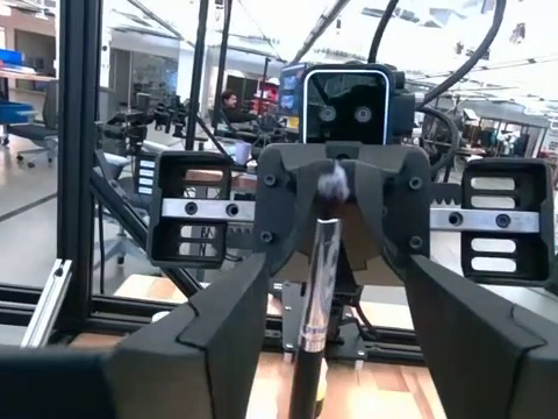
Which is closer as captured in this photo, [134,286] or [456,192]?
[456,192]

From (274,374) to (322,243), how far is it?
0.460m

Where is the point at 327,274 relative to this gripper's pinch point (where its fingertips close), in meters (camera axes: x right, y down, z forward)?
(-0.004, 0.002, 0.007)

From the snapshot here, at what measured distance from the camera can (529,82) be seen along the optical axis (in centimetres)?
457.0

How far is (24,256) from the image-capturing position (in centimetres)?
246.3

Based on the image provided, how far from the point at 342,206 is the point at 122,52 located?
5.108 metres

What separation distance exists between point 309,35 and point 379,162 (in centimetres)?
488.9

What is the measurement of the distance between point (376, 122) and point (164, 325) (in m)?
0.162

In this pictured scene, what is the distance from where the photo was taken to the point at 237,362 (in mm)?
75

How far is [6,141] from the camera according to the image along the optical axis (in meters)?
4.855

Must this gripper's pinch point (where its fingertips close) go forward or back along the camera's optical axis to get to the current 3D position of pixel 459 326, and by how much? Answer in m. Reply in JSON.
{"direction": "back", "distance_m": 0.034}

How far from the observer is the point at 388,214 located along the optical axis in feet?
0.509

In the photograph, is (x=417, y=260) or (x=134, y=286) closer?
(x=417, y=260)

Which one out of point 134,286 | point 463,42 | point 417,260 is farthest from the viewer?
point 463,42

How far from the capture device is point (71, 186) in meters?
0.500

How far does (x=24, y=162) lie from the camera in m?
4.624

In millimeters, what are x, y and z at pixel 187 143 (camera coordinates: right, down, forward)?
(-438, -319, 1864)

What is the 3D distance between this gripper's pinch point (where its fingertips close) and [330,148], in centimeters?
7.8

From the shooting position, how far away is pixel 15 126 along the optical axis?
180.29 inches

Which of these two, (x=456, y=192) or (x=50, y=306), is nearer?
(x=456, y=192)

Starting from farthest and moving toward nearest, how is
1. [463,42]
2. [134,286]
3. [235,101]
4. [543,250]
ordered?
[463,42] > [235,101] > [134,286] > [543,250]

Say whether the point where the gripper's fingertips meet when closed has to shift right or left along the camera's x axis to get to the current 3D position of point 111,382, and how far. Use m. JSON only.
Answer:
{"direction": "left", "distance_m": 0.034}

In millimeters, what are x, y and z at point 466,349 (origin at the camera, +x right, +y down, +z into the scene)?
(37, 28, 72)

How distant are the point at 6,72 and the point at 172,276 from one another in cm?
490.7

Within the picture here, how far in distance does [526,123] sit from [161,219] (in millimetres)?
5652

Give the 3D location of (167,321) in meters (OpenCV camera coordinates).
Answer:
(-0.019, 0.019, 0.067)

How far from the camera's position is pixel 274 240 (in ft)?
0.531
